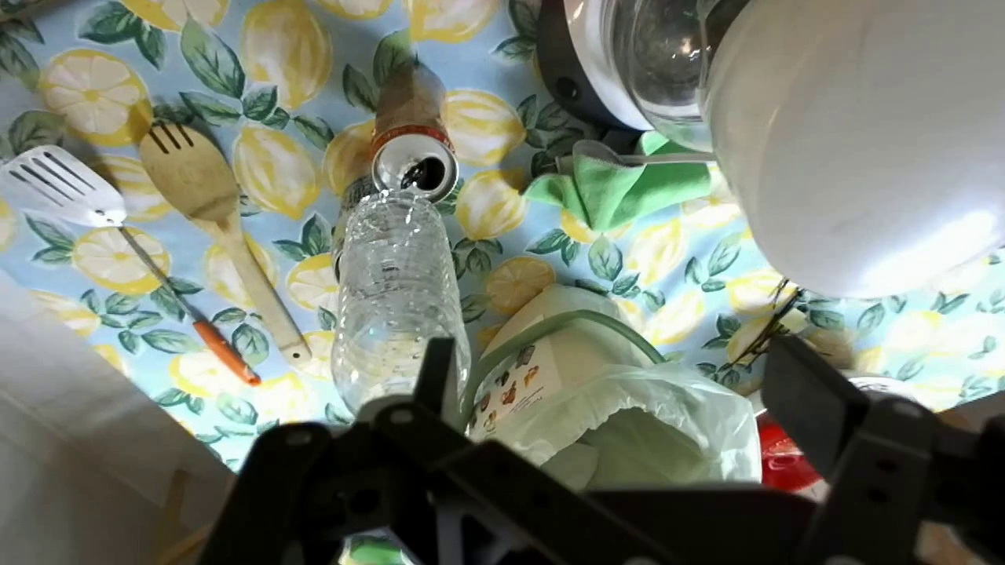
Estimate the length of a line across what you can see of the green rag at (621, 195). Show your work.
Actual size ≈ 16.3 cm
Edges: (527, 189), (689, 200)
Size in the image = √((689 − 527)² + (200 − 189)²) = 162 px
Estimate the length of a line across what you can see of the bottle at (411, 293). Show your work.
Actual size ≈ 6.5 cm
Edges: (336, 308), (456, 285)
Size in the image = √((456 − 336)² + (308 − 285)²) = 122 px
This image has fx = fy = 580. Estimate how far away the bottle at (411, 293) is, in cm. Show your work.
Distance = focal length × actual size ÷ size in the image = 580 × 6.5 ÷ 122 = 30.9 cm
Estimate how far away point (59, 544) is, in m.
1.56
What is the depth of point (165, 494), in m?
1.89
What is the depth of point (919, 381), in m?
0.83
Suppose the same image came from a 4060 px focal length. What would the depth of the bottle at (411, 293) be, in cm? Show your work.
Distance = focal length × actual size ÷ size in the image = 4060 × 6.5 ÷ 122 = 216.3 cm
